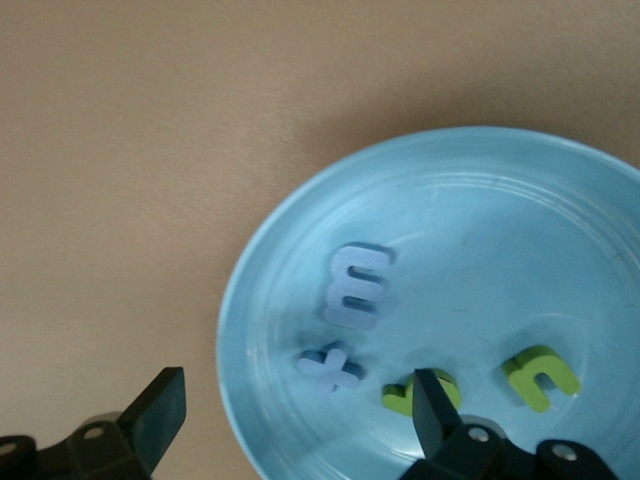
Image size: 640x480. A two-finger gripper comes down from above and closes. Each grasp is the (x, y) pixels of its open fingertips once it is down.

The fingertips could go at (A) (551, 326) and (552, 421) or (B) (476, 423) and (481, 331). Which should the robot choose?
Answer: A

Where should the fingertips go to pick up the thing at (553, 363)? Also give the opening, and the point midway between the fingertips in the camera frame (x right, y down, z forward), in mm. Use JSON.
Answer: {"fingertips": [[494, 401], [586, 345]], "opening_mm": 45, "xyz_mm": [94, 56, 167]}

